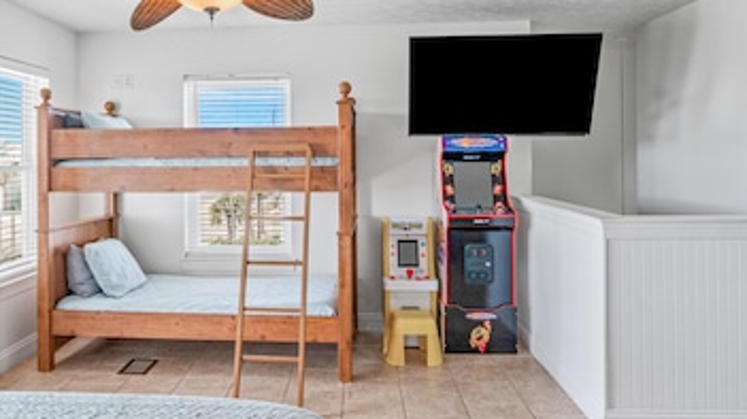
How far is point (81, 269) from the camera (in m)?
3.788
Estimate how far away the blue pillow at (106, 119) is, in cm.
394.3
